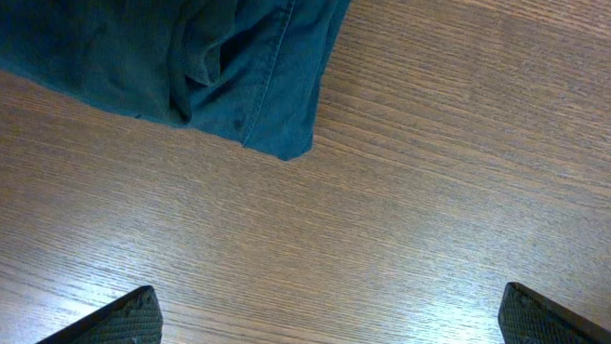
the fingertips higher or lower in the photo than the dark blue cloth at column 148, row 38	lower
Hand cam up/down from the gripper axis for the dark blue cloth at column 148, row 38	up
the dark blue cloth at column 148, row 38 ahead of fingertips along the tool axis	3 inches
